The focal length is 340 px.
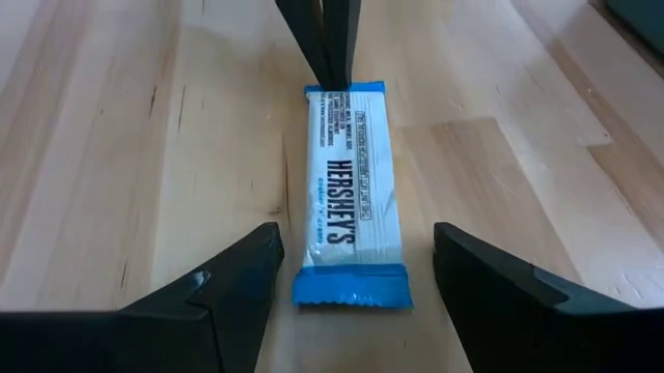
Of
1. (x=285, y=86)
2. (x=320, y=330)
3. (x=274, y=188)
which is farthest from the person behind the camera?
(x=285, y=86)

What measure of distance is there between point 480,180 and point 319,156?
5.9cm

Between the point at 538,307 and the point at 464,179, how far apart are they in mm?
67

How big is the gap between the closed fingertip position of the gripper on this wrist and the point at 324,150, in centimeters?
3.4

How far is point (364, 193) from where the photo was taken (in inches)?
4.32

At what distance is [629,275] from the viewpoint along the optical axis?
0.106 metres

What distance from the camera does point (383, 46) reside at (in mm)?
159

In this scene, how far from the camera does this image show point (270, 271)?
0.093 m

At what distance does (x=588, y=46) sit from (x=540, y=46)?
0.081 feet

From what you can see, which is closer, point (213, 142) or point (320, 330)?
point (320, 330)

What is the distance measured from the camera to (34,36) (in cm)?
15.7

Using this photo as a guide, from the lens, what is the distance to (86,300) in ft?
0.320

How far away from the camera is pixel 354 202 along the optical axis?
0.355ft

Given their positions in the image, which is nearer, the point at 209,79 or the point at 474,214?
the point at 474,214

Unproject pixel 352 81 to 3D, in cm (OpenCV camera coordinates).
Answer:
(1.0, -4.5, 14.7)

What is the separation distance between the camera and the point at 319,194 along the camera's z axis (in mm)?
110

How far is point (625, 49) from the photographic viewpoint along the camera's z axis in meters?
0.163

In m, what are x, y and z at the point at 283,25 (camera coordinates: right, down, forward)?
(-0.023, -0.078, 0.166)

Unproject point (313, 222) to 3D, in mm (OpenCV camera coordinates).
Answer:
(-5, 12, 105)

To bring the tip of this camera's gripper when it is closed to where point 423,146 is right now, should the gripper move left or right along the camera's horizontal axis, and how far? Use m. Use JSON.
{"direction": "right", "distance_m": 0.025}

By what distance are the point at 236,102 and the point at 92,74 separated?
0.066 metres

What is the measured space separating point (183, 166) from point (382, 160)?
0.234ft

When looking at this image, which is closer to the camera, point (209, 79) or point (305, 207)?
point (305, 207)

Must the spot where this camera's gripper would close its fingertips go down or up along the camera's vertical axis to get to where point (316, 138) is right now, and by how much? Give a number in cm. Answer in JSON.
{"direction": "up", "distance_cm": 3.5}

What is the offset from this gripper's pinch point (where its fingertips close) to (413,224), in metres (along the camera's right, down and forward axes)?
(0.017, -0.005, 0.004)

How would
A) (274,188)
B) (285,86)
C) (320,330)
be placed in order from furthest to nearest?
(285,86)
(274,188)
(320,330)

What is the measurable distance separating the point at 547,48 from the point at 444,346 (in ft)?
0.491
